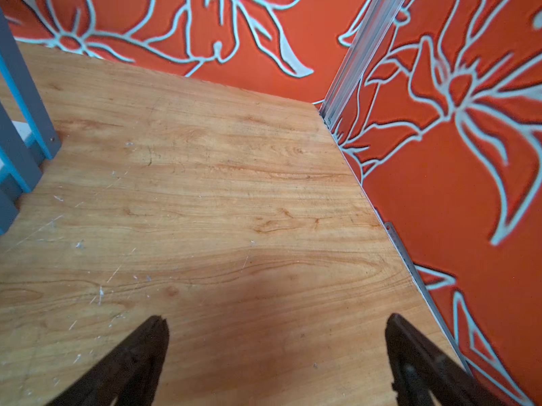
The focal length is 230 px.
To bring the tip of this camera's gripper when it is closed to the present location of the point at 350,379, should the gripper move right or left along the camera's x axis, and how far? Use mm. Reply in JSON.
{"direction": "right", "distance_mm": 62}

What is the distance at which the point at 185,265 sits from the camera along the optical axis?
7.81 inches

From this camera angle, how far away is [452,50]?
291 mm

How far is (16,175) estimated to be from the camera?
0.181 metres

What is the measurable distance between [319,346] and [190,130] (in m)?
0.278

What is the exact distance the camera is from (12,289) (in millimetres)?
155

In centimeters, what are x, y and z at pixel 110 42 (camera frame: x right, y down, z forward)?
(-24.9, -23.2, 35.1)

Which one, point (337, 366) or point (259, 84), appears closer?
point (337, 366)

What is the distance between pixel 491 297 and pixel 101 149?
45.8 centimetres

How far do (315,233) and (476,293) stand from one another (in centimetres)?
20.4

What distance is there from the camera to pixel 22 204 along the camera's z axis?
0.188 meters

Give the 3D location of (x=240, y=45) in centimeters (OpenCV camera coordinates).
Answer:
(-5.3, -25.4, 38.8)

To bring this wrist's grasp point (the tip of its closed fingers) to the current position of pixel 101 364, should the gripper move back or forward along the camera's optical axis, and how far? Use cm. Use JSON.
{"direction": "back", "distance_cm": 2.7}

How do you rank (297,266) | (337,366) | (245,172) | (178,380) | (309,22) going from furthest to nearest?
1. (309,22)
2. (245,172)
3. (297,266)
4. (337,366)
5. (178,380)

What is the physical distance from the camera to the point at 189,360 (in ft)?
0.529

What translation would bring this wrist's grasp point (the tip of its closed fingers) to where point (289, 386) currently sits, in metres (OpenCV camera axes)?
(0.012, 0.077, 0.074)

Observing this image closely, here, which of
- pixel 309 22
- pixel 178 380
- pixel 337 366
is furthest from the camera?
pixel 309 22

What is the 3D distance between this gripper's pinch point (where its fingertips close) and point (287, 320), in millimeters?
112

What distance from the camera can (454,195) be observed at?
0.954ft

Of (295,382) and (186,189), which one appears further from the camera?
(186,189)

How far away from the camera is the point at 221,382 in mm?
159

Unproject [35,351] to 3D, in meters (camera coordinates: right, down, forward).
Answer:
(-0.142, 0.084, 0.141)

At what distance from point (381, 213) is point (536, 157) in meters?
0.197

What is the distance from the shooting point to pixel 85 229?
0.191m

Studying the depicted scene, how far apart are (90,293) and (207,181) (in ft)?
0.456

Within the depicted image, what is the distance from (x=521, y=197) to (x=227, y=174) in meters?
0.319

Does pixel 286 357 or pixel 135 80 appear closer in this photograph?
pixel 286 357
